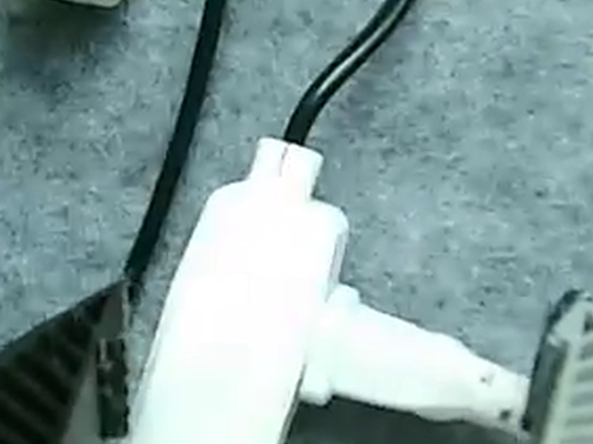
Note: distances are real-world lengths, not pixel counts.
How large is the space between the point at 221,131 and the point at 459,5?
4.1 centimetres

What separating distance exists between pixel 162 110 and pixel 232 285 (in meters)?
0.04

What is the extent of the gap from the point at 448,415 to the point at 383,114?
46 millimetres

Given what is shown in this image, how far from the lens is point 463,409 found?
134mm

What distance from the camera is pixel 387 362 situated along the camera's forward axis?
0.13 m

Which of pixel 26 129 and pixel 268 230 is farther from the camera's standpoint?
pixel 26 129

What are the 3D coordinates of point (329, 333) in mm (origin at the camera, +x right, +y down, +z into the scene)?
(4, 15, 130)

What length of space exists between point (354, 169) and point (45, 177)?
5.3 centimetres

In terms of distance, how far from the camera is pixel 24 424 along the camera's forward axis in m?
0.10

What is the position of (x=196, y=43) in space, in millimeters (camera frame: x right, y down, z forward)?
(-16, -28, 149)

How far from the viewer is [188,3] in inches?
6.03

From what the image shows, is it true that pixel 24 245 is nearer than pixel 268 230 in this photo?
No

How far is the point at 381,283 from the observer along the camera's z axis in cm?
15.2

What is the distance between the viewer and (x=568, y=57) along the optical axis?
145 mm

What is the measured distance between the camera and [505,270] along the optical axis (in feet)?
0.49

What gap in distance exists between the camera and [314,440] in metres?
0.16
